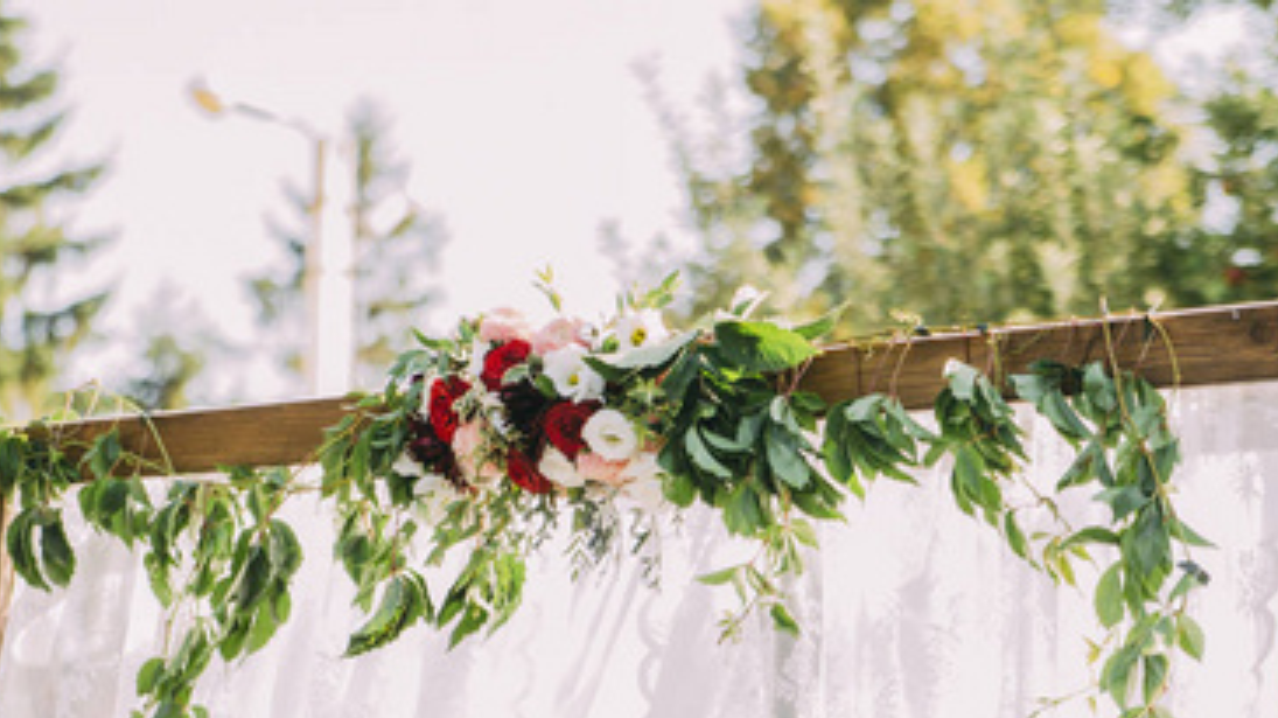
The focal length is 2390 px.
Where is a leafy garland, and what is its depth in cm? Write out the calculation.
Pixel: (614, 478)
Edges: (15, 551), (1171, 467)
Span in the image = sqrt((1171 - 15)**2 + (551 - 467)**2) = 1159 px
Actual span ~ 145.4 cm
Depth = focal length * actual span / span in the image = 2390 * 145.4 / 1159 = 299.8 cm
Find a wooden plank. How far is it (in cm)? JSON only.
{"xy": [134, 432], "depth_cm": 339.3}
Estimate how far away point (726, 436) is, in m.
2.950
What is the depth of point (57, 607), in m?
3.503
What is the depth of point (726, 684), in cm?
307.3
